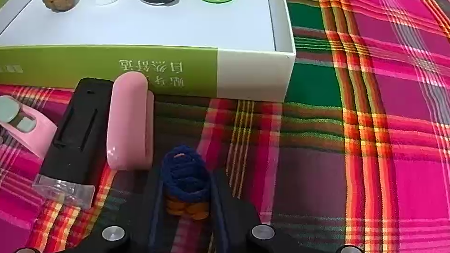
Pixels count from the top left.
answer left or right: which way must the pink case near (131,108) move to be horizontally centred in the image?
right
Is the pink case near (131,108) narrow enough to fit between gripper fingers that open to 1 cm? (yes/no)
No
